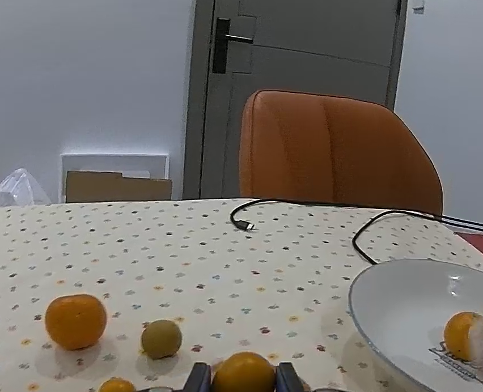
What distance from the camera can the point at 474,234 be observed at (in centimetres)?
57.9

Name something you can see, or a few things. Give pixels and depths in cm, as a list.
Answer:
- small orange fruit (243, 384): 13.0 cm

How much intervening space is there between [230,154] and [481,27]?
112.3cm

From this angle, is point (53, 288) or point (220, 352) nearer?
point (220, 352)

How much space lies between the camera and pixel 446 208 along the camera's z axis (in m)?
1.39

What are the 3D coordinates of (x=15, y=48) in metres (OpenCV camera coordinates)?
(-0.934, -0.664, 1.521)

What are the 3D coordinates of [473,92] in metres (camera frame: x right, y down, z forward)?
(0.768, -0.380, 1.242)

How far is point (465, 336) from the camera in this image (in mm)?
271

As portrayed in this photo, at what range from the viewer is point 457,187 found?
1330mm

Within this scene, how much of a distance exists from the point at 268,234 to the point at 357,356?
226 mm

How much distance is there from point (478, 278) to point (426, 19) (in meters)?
1.53

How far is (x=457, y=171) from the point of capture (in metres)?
1.33

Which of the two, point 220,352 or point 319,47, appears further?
point 319,47

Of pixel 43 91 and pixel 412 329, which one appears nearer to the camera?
pixel 412 329

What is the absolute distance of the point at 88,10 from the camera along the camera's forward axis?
1531 mm

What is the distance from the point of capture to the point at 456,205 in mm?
1333

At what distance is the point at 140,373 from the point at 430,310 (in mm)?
248

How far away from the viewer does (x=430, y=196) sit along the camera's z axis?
810mm
